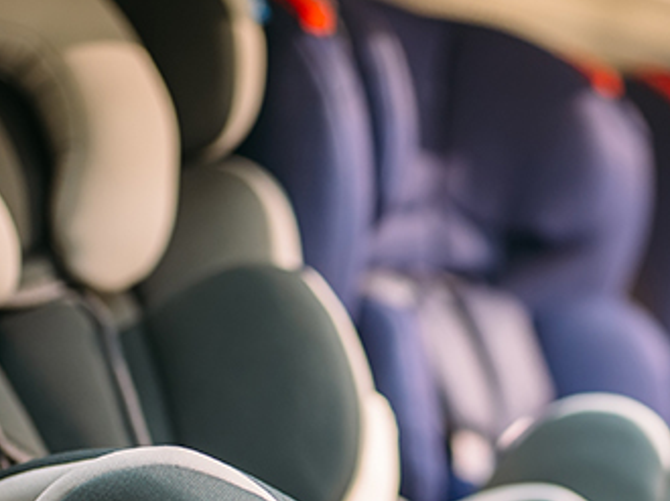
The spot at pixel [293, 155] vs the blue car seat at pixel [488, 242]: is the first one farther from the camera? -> No.
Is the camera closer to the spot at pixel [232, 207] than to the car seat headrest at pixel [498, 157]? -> Yes.
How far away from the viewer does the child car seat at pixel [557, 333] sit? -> Approximately 134.5 centimetres.
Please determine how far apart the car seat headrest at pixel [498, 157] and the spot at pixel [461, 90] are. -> Roughly 6.8 centimetres in a straight line.
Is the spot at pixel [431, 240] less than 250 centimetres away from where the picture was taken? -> Yes.
